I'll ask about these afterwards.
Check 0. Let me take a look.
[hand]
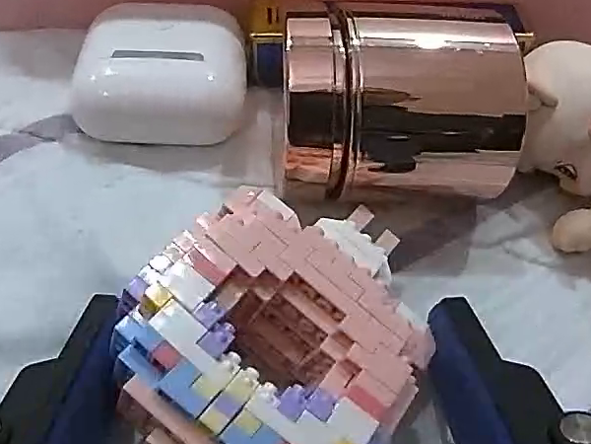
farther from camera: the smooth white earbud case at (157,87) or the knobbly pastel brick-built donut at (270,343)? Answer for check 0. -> The smooth white earbud case
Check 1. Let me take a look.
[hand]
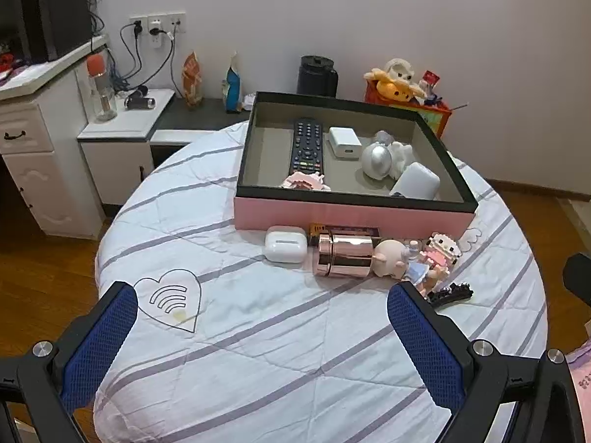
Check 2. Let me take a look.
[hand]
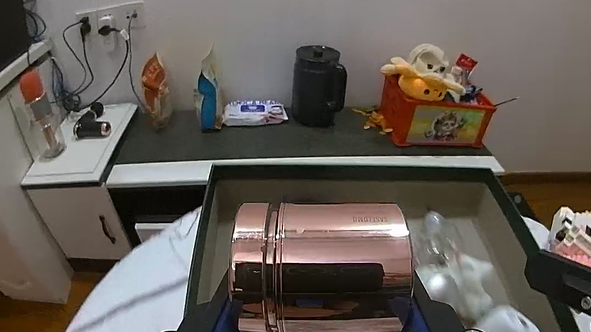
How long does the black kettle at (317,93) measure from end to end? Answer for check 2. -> 9.9 inches
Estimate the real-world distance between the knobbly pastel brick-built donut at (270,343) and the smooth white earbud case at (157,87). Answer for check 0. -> 2.4 inches
